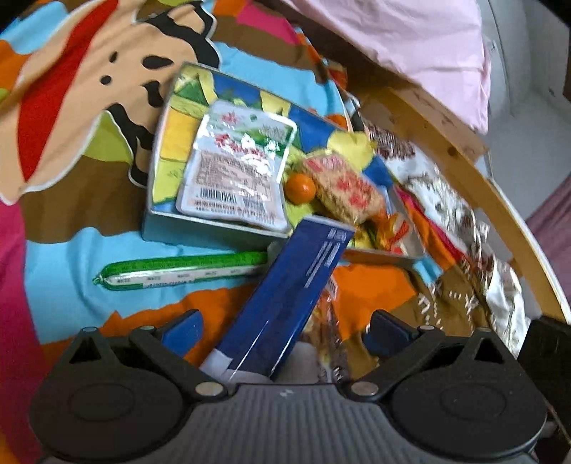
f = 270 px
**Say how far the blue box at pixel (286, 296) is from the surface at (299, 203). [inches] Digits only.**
5.7

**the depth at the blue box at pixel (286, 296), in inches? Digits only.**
6.1

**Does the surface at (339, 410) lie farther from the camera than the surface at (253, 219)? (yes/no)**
No

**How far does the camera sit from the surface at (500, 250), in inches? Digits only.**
17.1

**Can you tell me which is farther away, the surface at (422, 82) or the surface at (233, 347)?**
surface at (422, 82)

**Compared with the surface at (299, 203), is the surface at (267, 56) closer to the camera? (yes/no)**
No

